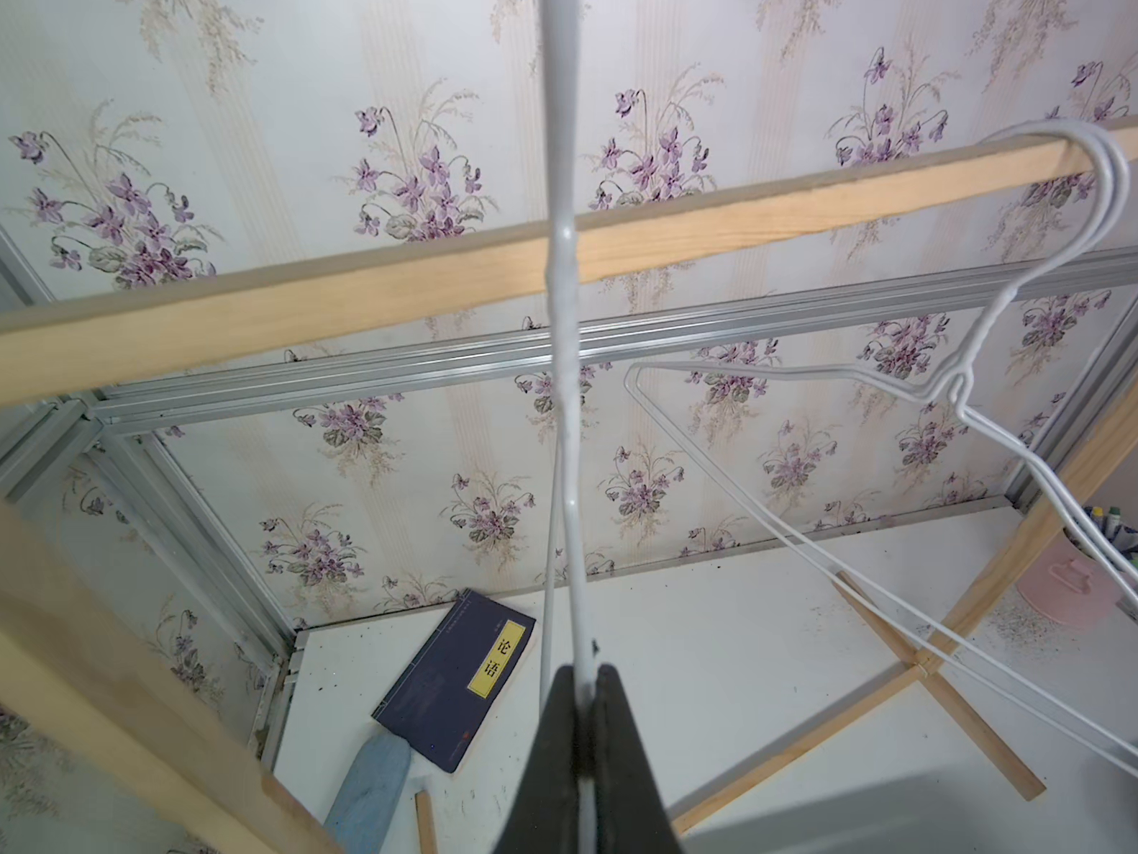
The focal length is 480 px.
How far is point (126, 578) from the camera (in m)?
0.48
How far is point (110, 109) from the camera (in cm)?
34.4
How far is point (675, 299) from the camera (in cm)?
52.8
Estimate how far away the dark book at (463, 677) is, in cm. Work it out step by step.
Actual span ~ 12.0 cm
Edges: (420, 648), (495, 698)
Span in the image = sqrt((495 - 420)**2 + (698 - 648)**2) = 90 px
Distance from the camera = focal length * actual span / span in the image = 480 * 12.0 / 90 = 64.0 cm
